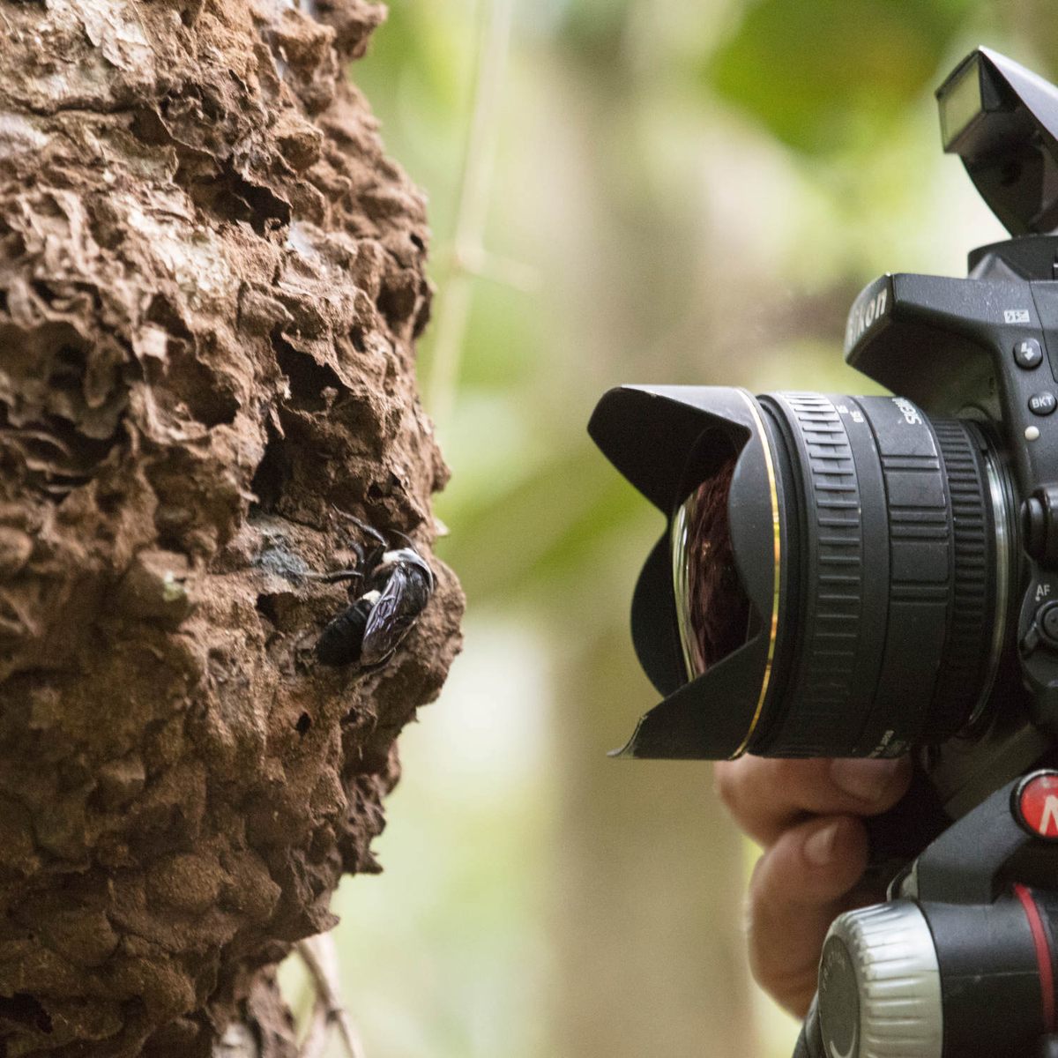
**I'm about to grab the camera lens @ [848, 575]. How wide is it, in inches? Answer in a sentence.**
The camera lens @ [848, 575] is roughly 2.9 in across.

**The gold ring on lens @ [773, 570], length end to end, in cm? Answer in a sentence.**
At full length, the gold ring on lens @ [773, 570] measures close to 7.2 cm.

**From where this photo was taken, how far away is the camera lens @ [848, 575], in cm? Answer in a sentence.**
Relative to the camera, the camera lens @ [848, 575] sits at a depth of 39.0 cm.

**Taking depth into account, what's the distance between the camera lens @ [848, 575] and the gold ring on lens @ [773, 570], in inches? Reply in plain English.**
Straight-line distance, the camera lens @ [848, 575] to the gold ring on lens @ [773, 570]: 0.6 in.

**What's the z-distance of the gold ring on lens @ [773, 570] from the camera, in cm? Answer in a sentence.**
From the lens, the gold ring on lens @ [773, 570] is about 38.7 cm away.

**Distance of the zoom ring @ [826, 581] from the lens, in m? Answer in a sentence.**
The zoom ring @ [826, 581] is at a depth of 0.390 m.

